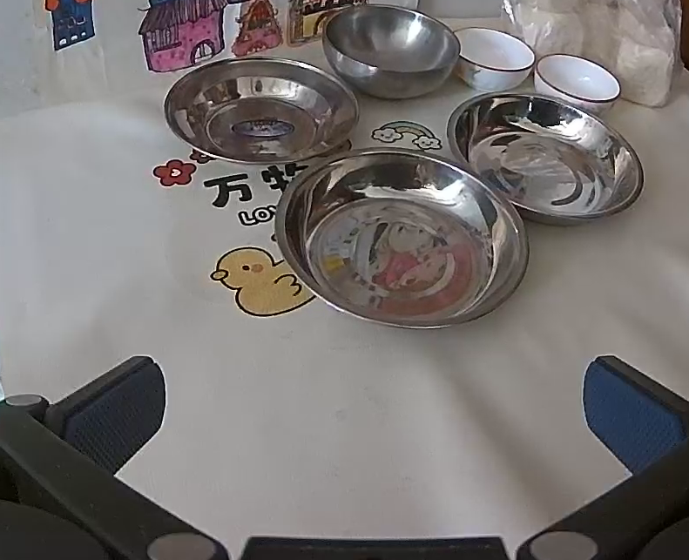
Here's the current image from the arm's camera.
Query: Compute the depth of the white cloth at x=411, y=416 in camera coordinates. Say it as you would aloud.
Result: fourteen inches
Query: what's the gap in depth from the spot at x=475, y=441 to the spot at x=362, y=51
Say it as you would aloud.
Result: eight inches
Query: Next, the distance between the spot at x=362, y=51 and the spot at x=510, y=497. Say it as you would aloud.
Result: sixteen inches
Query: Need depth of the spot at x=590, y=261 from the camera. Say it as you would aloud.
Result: eighteen inches
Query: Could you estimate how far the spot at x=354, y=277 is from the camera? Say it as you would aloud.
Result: seventeen inches
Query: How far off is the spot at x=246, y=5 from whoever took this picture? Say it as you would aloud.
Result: twenty-one inches
